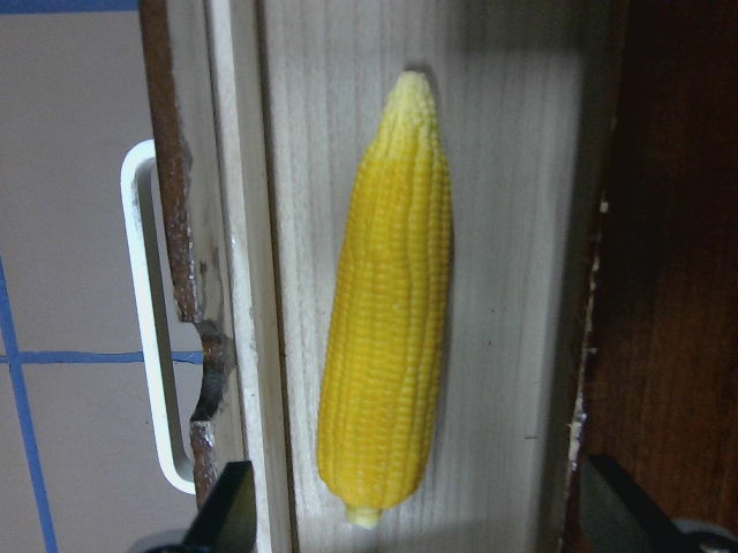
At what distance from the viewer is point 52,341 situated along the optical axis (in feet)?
1.313

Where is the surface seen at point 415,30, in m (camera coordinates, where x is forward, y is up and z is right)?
(0.204, 0.093, 0.014)

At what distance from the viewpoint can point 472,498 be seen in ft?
0.856

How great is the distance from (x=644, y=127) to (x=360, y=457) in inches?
6.32

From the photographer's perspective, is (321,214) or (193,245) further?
(321,214)

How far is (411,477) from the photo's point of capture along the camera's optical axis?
23.1 cm

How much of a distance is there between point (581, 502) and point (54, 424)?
423 mm

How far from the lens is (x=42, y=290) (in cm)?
38.7

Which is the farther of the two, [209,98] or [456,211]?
[456,211]

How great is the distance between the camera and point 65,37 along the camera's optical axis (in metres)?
0.335

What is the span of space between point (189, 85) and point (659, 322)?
17.8 cm

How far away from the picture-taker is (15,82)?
34.3 centimetres

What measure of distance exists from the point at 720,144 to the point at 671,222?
27 mm

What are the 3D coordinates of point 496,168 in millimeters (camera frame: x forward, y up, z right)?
(213, 42, 46)

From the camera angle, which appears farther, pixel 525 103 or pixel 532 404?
pixel 532 404

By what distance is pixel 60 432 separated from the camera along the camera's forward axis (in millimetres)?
426

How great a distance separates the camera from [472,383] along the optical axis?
0.791 ft

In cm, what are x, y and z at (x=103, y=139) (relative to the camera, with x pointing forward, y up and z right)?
(35.4, 8.9, -18.1)

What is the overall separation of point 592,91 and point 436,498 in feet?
0.634

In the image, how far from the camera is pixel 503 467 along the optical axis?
0.836 ft

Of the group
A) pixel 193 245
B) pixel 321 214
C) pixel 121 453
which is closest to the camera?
pixel 193 245

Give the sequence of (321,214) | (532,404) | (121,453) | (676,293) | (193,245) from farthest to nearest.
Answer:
1. (121,453)
2. (532,404)
3. (321,214)
4. (193,245)
5. (676,293)

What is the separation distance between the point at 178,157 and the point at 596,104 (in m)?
0.145
